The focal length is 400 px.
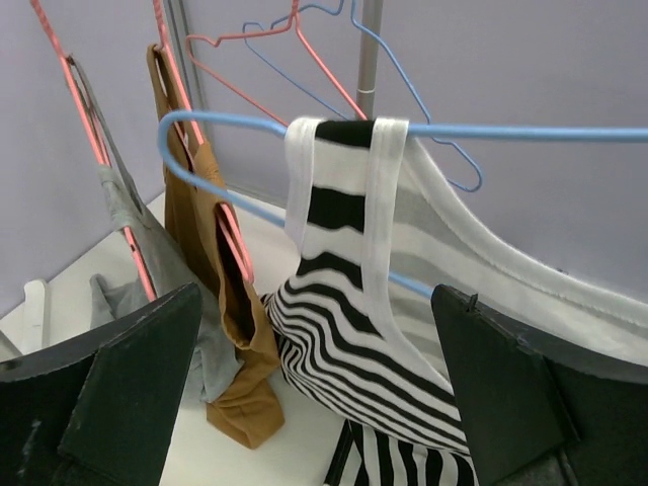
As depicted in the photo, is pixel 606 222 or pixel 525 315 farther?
pixel 606 222

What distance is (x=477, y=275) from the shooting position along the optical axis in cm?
17.7

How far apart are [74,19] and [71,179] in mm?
247

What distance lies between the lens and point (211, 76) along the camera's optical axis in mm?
813

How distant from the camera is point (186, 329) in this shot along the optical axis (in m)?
0.14

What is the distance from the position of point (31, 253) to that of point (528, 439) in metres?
0.78

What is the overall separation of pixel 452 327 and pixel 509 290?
5.9 centimetres

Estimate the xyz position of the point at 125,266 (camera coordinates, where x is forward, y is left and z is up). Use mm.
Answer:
(723, 369, -37)

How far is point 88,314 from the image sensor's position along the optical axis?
647 millimetres

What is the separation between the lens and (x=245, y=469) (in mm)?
490

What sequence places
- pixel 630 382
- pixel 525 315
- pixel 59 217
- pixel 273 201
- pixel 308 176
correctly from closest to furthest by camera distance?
1. pixel 630 382
2. pixel 308 176
3. pixel 525 315
4. pixel 59 217
5. pixel 273 201

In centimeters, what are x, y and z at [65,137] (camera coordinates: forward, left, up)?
(63.2, 42.1, 17.7)

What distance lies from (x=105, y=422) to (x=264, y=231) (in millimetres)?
723

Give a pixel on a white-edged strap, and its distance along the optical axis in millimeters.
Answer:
[344, 203], 164 millimeters

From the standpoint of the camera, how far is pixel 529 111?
0.57m

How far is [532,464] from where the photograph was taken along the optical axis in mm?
84

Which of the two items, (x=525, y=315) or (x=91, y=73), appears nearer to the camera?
(x=525, y=315)

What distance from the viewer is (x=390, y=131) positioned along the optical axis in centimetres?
13.9
